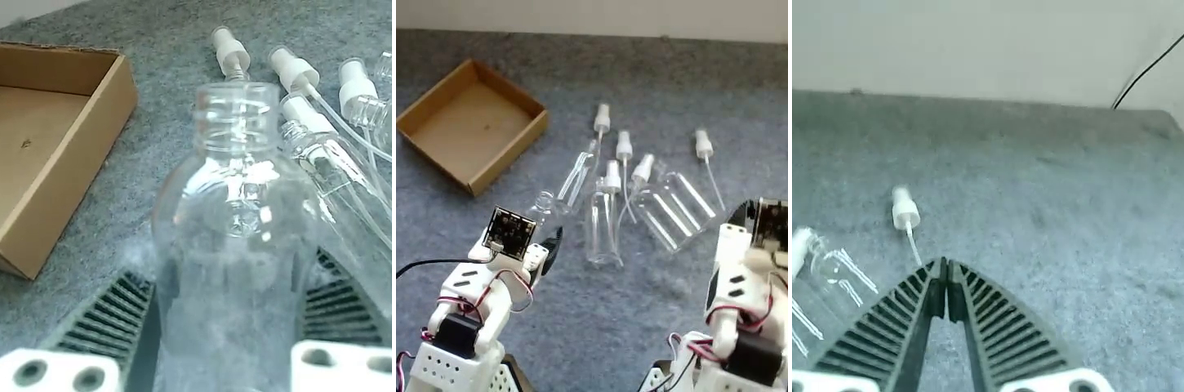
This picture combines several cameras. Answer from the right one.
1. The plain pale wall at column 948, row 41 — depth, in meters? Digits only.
0.450
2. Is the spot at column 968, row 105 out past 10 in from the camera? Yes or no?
Yes.
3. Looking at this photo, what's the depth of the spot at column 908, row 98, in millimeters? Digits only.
479
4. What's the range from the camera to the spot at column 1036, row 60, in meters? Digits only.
0.495
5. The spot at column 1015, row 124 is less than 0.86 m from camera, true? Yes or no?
Yes.
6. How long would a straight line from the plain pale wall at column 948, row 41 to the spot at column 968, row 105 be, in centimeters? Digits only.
8.4
